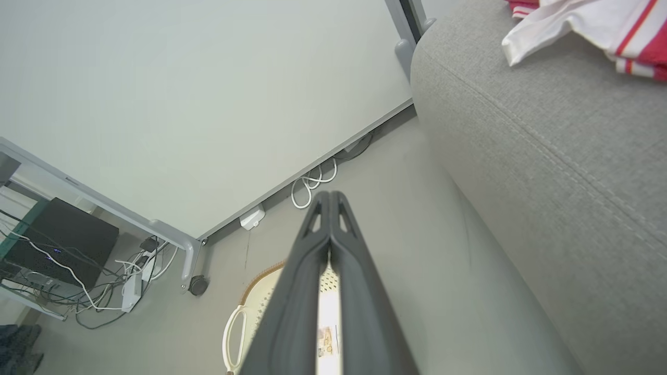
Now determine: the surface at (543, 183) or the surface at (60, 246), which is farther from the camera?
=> Farther: the surface at (60, 246)
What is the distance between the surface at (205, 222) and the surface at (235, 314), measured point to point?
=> That's roughly 501 millimetres.
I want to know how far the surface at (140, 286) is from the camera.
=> Estimated at 1132 millimetres.
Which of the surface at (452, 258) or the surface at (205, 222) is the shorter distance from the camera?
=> The surface at (452, 258) is closer.
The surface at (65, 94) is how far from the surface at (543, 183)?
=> Around 896 millimetres.
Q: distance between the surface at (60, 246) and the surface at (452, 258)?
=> Straight line: 2036 millimetres.
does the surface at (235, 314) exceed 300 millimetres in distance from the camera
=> yes
